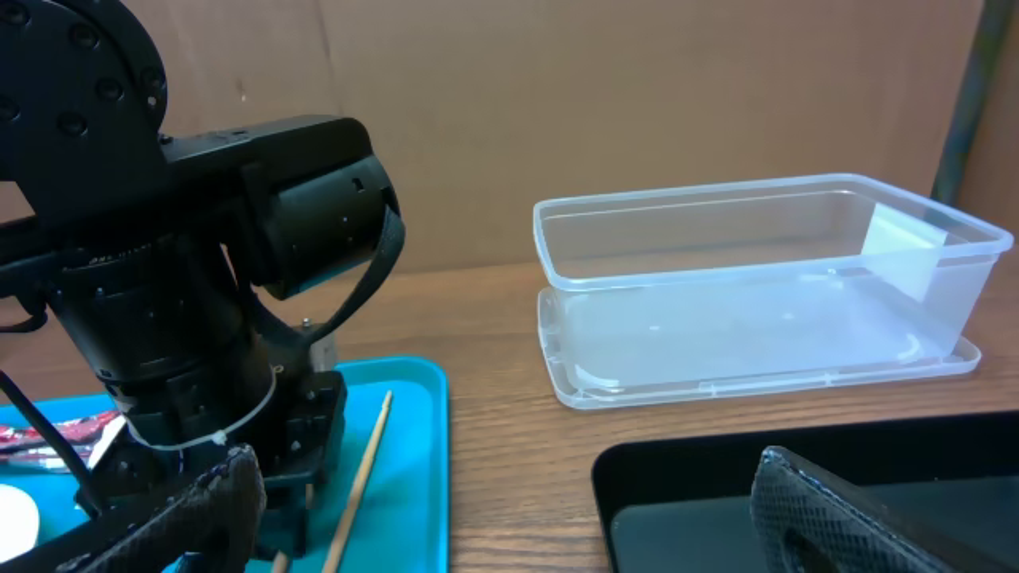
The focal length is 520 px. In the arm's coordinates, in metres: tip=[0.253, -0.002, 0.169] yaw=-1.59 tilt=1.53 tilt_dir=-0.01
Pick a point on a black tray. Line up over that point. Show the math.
Black tray: pixel (935, 463)
Going straight down, the gripper lands: below the picture
Gap right in the picture ≈ 0.233 m
Gap up in the picture ≈ 0.152 m
Picture right, in the arm's axes = (cos(yaw), sin(yaw)) = (cos(-1.59), sin(-1.59)) = (-0.019, -1.000)
Picture up, in the arm's axes = (-sin(yaw), cos(yaw)) = (1.000, -0.019)
Move = gap right · picture right + gap up · picture up = 0.233 · (-0.019, -1.000) + 0.152 · (1.000, -0.019) = (0.148, -0.236) m
Target = tip + move = (0.253, -0.002) + (0.148, -0.236) = (0.401, -0.238) m
Length of the move = √(0.148² + (-0.236)²) = 0.279 m
Lined up before moving (within 0.02 m)? 0.279 ≥ 0.02, so no
